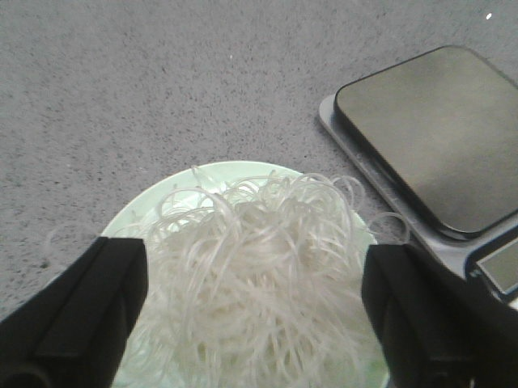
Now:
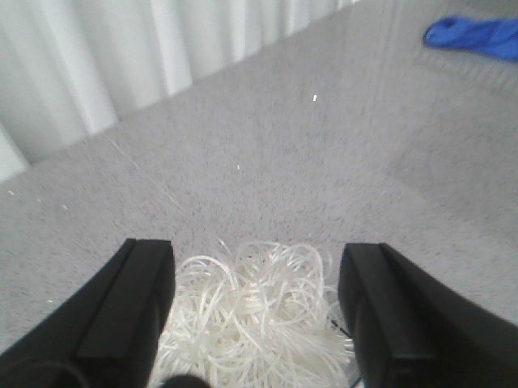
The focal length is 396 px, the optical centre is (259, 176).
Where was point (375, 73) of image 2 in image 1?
out of view
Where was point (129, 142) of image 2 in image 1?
out of view
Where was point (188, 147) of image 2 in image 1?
out of view
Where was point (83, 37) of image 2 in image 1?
out of view
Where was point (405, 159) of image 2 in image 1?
out of view
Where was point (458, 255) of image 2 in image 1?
out of view
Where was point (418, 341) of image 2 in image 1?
on the gripper
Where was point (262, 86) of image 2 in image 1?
out of view
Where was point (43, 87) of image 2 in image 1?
out of view
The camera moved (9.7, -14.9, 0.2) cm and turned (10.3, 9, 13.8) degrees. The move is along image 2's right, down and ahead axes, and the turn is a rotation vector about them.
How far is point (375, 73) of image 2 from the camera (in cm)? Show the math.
In image 1: out of view, so can't triangulate
Estimated depth ≈ 63.9 cm
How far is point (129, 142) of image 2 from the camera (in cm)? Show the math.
In image 1: out of view, so can't triangulate
Estimated depth ≈ 54.5 cm
